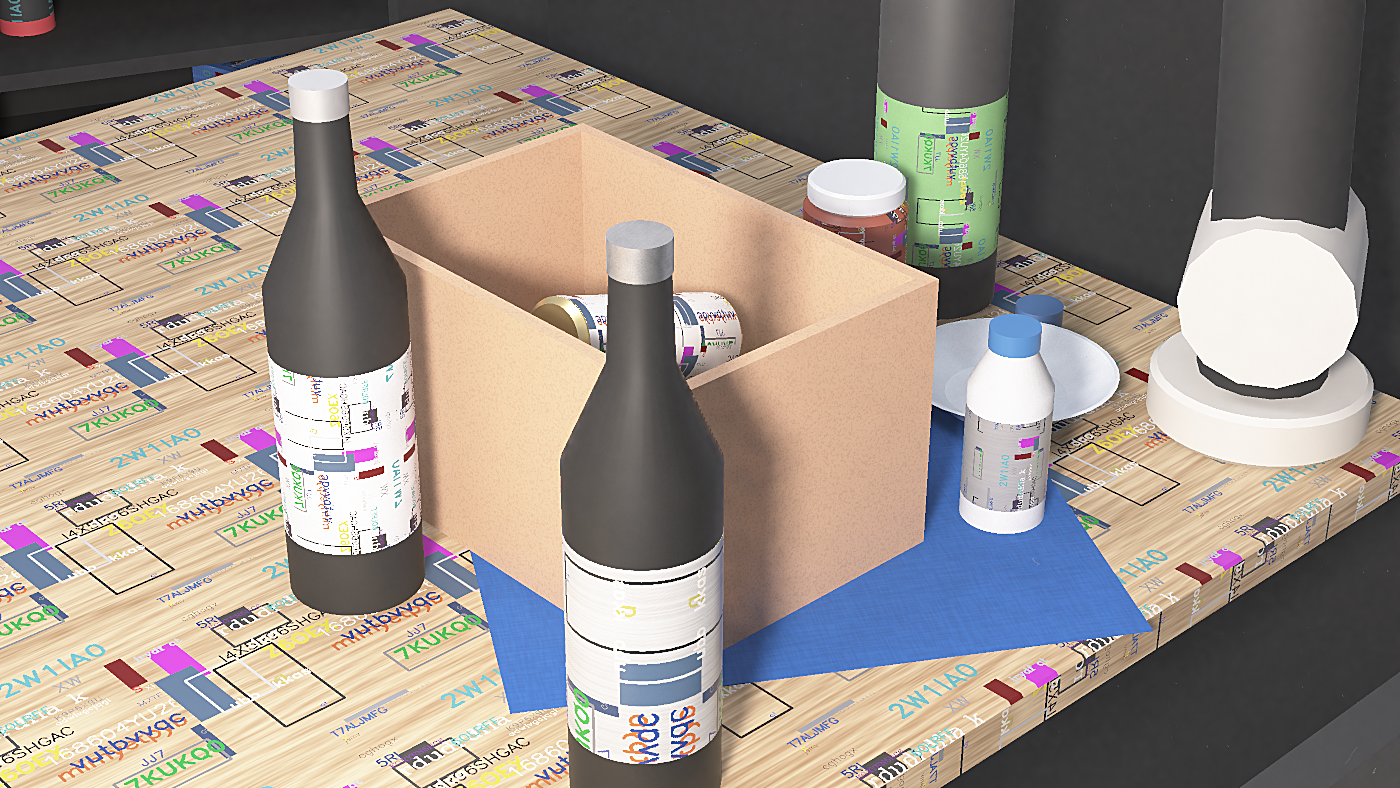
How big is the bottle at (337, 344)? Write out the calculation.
True span ~ 30.6 cm
Edge pixels: (319, 69), (356, 614)
Span in the image = sqrt((356 - 319)**2 + (614 - 69)**2) = 546 px
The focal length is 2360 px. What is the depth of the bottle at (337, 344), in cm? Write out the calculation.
Depth = focal length * true span / span in the image = 2360 * 30.6 / 546 = 132.3 cm
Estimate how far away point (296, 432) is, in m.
1.254
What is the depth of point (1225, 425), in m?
1.436
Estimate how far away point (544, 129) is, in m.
1.910
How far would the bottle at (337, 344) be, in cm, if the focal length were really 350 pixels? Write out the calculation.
Depth = focal length * true span / span in the image = 350 * 30.6 / 546 = 19.6 cm
